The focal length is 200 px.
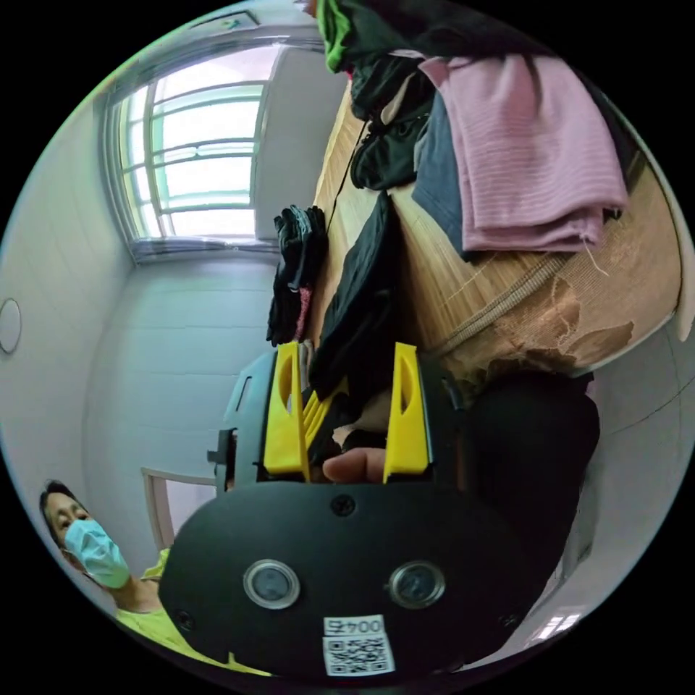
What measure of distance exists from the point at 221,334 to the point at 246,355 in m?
0.429

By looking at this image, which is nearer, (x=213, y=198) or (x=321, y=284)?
(x=321, y=284)

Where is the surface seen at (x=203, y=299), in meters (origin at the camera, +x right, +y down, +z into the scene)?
(-1.937, -0.731, 2.208)

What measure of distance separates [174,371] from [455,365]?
2.617 metres

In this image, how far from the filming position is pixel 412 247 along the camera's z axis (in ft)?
0.879

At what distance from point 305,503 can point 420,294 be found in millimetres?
262

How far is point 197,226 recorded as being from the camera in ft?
6.931

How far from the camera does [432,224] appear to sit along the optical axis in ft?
0.728

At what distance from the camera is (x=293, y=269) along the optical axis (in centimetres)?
97.1

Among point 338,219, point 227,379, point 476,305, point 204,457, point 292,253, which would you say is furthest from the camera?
point 227,379

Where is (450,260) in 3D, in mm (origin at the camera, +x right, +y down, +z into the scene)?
(114, -106, 197)

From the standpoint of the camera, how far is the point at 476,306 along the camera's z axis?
0.552 feet

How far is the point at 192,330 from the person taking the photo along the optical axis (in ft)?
6.621

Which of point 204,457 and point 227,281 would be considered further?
point 227,281

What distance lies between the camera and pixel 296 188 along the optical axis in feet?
6.331

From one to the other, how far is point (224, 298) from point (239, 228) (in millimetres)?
1101

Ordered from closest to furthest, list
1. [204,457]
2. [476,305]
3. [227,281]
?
[476,305]
[204,457]
[227,281]

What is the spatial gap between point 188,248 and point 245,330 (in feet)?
5.505

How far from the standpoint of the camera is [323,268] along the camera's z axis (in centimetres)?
92.4

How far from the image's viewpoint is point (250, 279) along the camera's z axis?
2.543 meters

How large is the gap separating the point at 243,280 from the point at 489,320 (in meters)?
3.023

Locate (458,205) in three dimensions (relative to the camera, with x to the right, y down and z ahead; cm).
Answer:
(10.9, -14.9, 15.3)

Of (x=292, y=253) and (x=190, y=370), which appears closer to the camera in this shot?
(x=292, y=253)
